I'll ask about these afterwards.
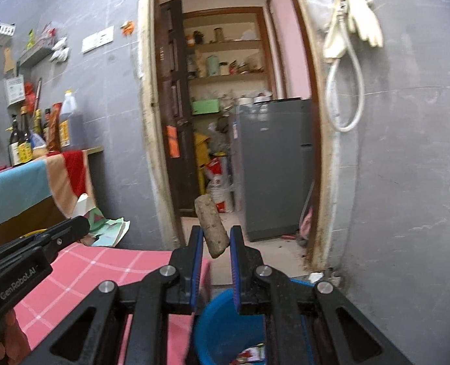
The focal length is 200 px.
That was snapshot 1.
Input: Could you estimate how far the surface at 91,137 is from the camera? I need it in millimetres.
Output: Looks like 688 mm.
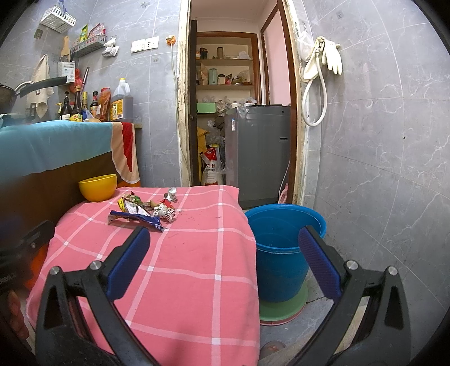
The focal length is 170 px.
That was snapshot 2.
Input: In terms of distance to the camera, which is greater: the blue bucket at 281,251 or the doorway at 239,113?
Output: The doorway lies farther out.
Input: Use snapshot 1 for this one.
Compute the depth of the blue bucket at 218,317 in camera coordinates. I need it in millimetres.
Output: Approximately 343 mm.
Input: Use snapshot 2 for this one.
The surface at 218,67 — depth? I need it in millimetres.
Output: Depth: 1932 mm.
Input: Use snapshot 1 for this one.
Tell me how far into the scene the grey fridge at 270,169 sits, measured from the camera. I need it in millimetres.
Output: Looks like 1099 mm.
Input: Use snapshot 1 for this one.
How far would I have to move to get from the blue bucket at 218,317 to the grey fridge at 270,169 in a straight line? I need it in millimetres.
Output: It's about 877 mm.
